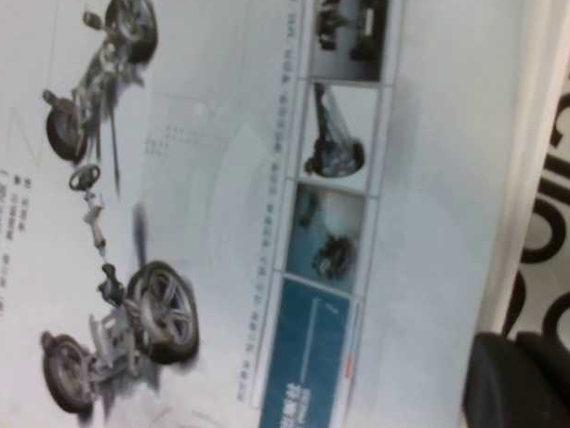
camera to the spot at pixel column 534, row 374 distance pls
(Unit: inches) The depth is 4in.
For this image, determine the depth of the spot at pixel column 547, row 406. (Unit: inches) Roughly 3in.
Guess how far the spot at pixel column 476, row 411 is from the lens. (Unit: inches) Somewhere near 4in.
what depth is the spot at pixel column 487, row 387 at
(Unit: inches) 4in.
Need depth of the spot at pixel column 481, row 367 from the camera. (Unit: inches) 4in.
